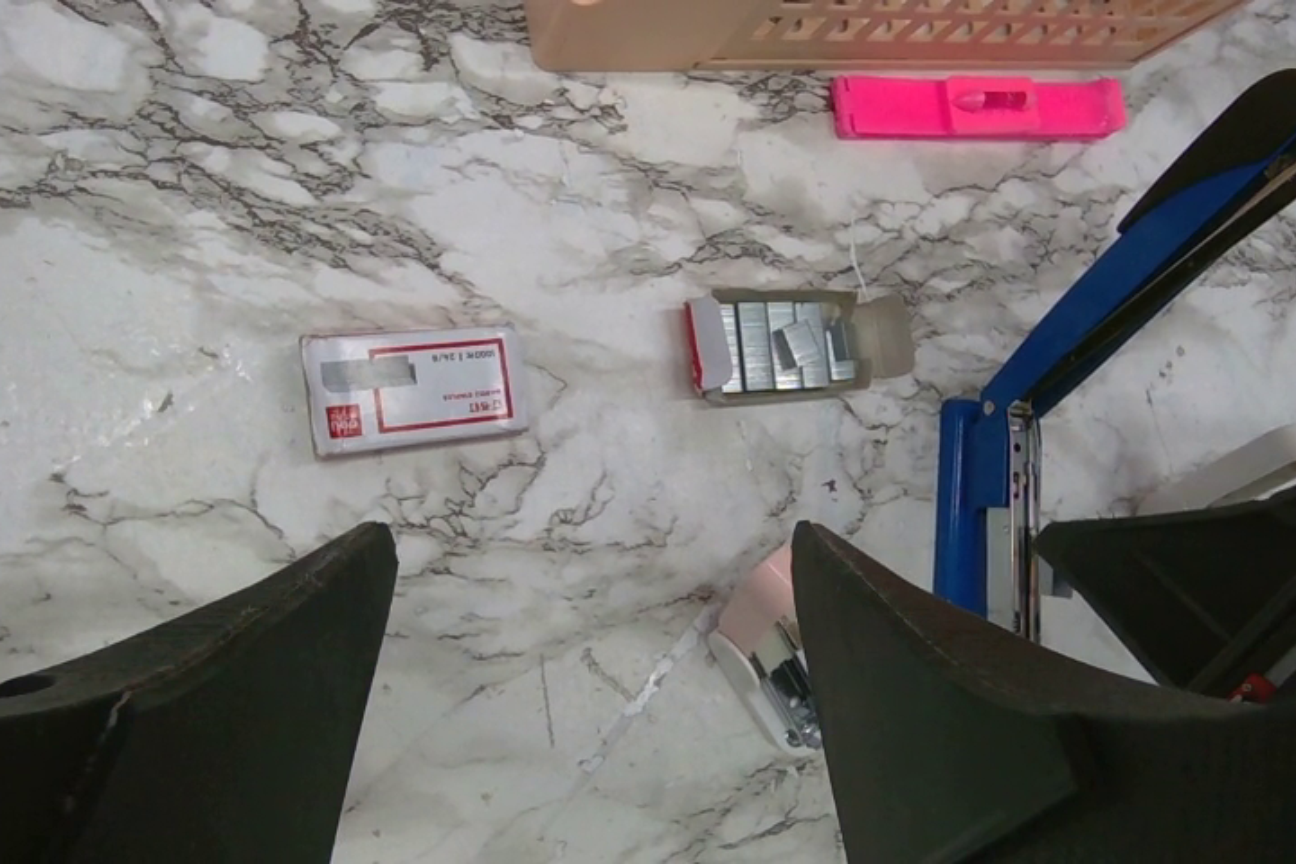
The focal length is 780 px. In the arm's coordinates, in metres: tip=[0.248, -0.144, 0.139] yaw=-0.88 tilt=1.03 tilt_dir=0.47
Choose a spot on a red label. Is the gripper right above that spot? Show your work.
Red label: pixel (342, 414)
Going straight down, the gripper lands at: (478, 537)
Error right in the image ≈ -0.045 m
Error up in the image ≈ 0.038 m
Image right, in the arm's axes = (cos(yaw), sin(yaw)) = (cos(-0.88), sin(-0.88)) = (0.637, -0.771)
Image up, in the arm's axes = (-sin(yaw), cos(yaw)) = (0.771, 0.637)
Move = error right × image right + error up × image up = -0.045 × (0.637, -0.771) + 0.038 × (0.771, 0.637) = (0.001, 0.059) m
New position = tip + move = (0.248, -0.144) + (0.001, 0.059) = (0.249, -0.085) m
Length of the move = √(0.001² + 0.059²) = 0.059 m
Lined up (within 0.02 m)? 0.059 ≥ 0.02, so no
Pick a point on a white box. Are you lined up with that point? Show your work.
White box: pixel (405, 387)
Going straight down, the gripper lands at: (478, 537)
Error right in the image ≈ -0.026 m
Error up in the image ≈ 0.047 m
Image right, in the arm's axes = (cos(yaw), sin(yaw)) = (cos(-0.88), sin(-0.88)) = (0.637, -0.771)
Image up, in the arm's axes = (-sin(yaw), cos(yaw)) = (0.771, 0.637)
Move = error right × image right + error up × image up = -0.026 × (0.637, -0.771) + 0.047 × (0.771, 0.637) = (0.020, 0.050) m
New position = tip + move = (0.248, -0.144) + (0.020, 0.050) = (0.268, -0.094) m
Length of the move = √(0.020² + 0.050²) = 0.054 m
Lined up (within 0.02 m)? 0.054 ≥ 0.02, so no
